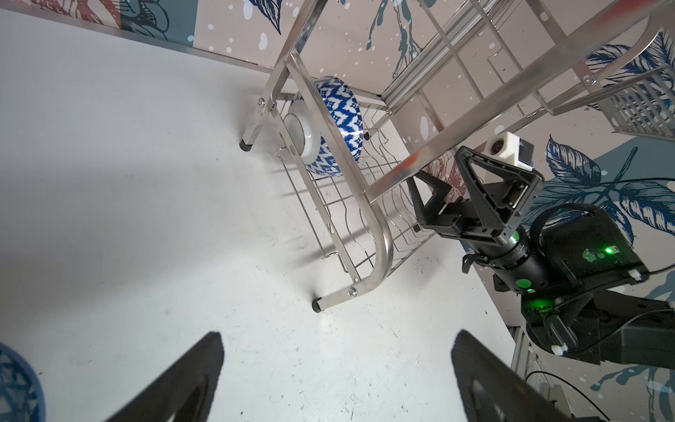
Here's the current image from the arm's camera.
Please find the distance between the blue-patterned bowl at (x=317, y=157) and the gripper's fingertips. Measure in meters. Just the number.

0.213

